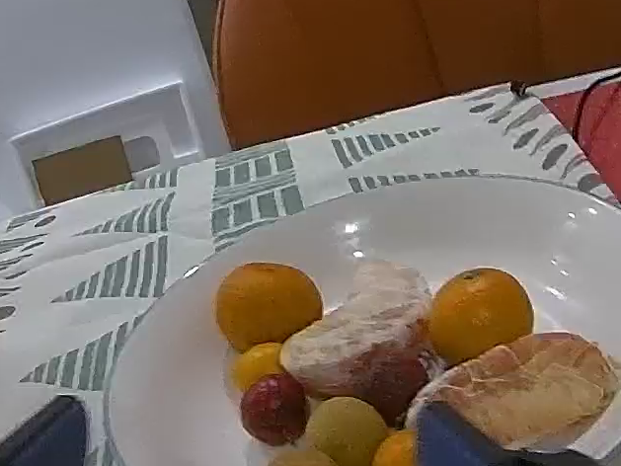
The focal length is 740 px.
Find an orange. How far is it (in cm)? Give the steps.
Pixel: (482, 311)
Edges: (429, 331), (524, 290)
Size in the image = √((524 - 429)² + (331 - 290)²) = 103 px
Actual size ≈ 3.7 cm
Depth = focal length × actual size / size in the image = 740 × 3.7 / 103 = 26.6 cm
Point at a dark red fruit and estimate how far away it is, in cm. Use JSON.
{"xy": [273, 409], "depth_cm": 25.1}
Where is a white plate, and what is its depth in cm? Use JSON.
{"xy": [591, 271], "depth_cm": 25.4}
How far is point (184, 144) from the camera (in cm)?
178.8
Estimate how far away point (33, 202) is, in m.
1.86
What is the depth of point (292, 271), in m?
0.30
